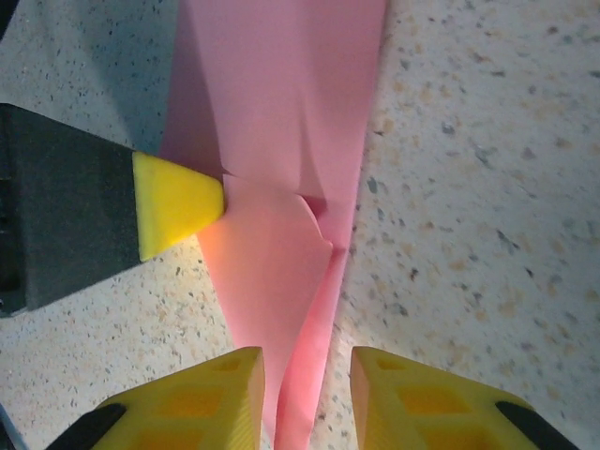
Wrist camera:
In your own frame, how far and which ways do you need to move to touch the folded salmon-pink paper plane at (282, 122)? 0.8 centimeters to the left, 4.8 centimeters up, 6.7 centimeters forward
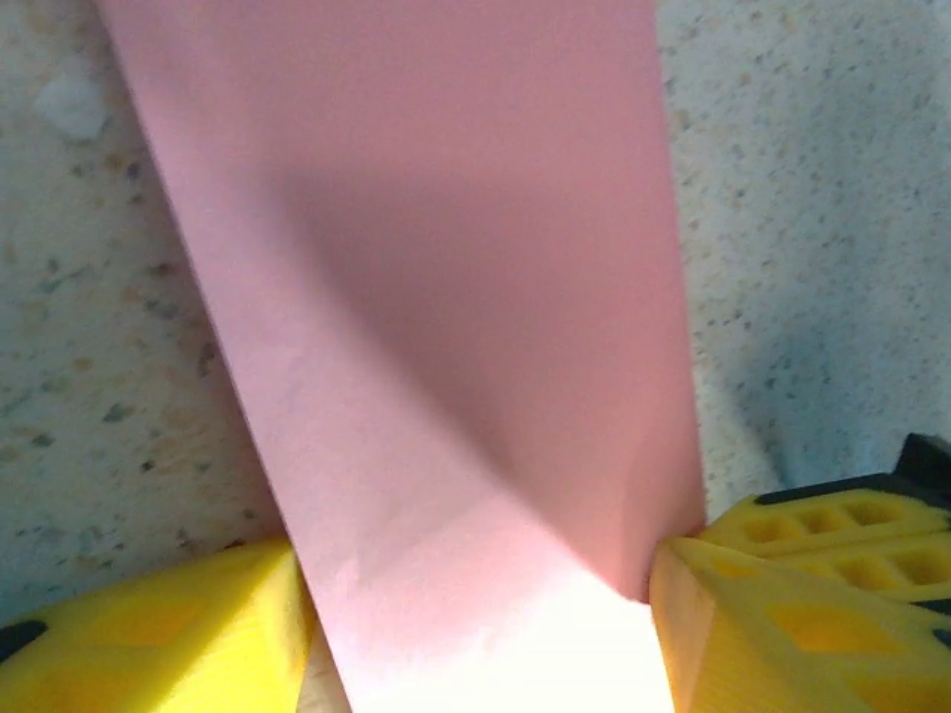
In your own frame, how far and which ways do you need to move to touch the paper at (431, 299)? 0.9 centimeters to the left, 3.6 centimeters up, 2.6 centimeters forward
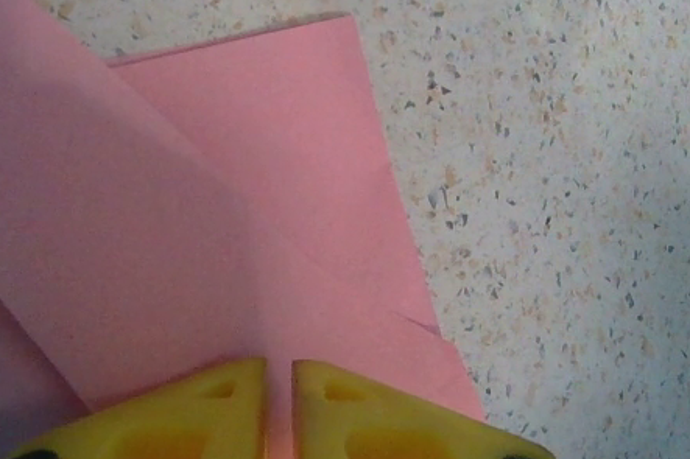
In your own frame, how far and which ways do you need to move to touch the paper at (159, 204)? 1.7 centimeters to the left, 3.0 centimeters up, 0.5 centimeters forward
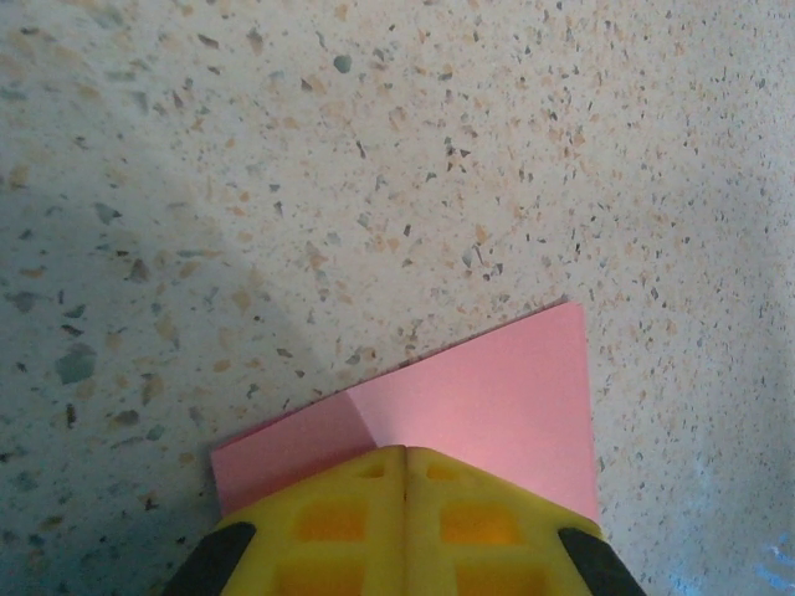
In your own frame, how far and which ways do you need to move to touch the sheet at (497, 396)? 2.1 centimeters to the right, 0.2 centimeters up, 2.2 centimeters forward
